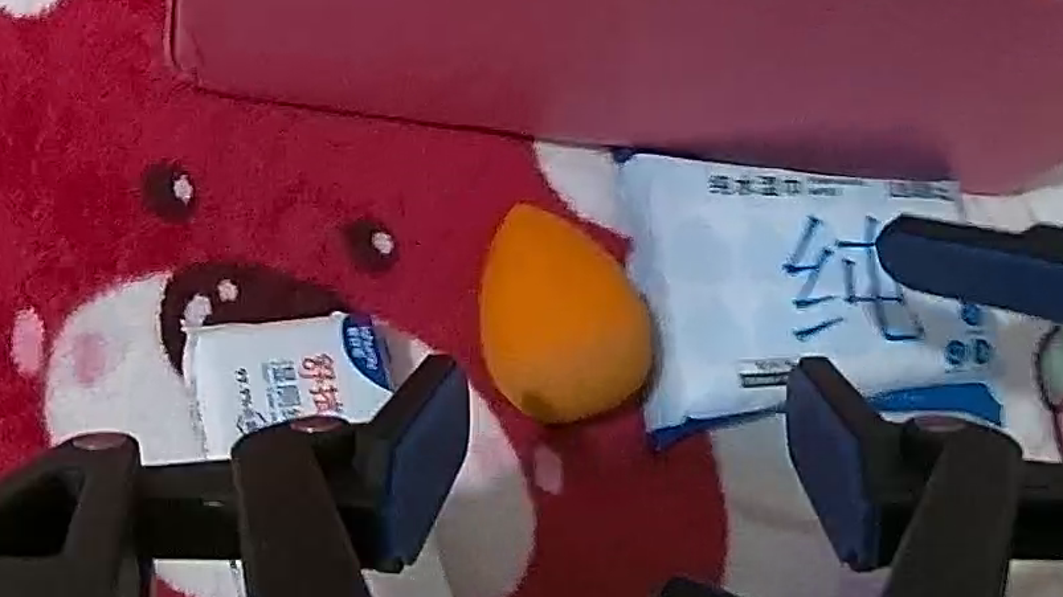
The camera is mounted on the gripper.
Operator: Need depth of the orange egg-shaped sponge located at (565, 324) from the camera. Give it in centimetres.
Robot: 22.7 cm
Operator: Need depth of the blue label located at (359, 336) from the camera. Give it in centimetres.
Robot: 20.9 cm
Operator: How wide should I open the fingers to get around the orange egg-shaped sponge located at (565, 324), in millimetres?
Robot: 40 mm
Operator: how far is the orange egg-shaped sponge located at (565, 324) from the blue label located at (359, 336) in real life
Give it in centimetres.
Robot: 4.8 cm
